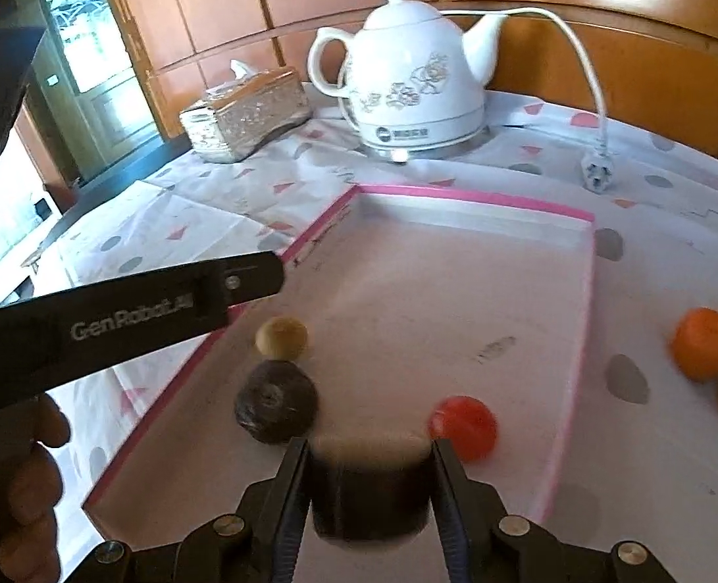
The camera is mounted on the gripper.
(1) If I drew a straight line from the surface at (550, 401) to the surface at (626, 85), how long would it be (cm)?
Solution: 39 cm
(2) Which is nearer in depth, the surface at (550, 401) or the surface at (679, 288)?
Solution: the surface at (550, 401)
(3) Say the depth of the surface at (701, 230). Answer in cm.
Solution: 23 cm
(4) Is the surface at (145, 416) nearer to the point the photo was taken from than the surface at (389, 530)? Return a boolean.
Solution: false
